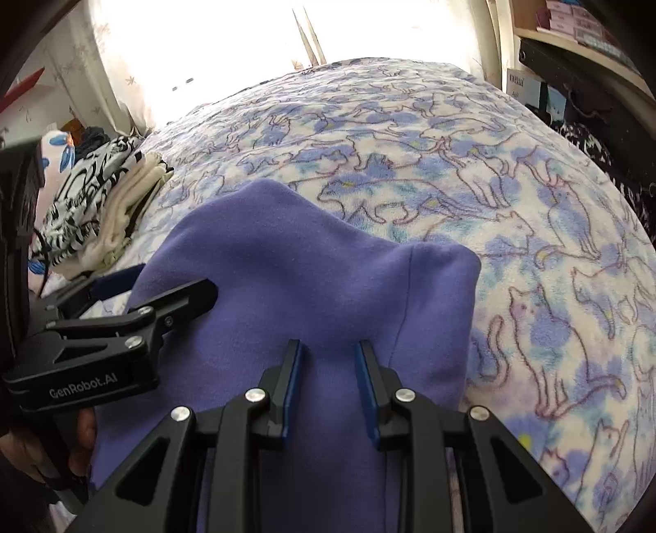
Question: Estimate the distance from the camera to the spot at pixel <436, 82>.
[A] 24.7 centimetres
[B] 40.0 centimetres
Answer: B

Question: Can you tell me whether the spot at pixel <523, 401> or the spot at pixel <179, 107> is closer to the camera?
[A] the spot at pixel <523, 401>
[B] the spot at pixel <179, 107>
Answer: A

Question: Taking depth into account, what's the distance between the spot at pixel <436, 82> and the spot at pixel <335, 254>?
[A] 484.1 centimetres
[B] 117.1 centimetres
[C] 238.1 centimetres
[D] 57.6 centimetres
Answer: D

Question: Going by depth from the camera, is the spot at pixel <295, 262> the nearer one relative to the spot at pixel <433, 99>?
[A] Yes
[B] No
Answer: A

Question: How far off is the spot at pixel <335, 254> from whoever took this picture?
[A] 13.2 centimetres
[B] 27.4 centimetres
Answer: A

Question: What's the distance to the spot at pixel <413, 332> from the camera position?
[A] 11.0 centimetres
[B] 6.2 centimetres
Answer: A

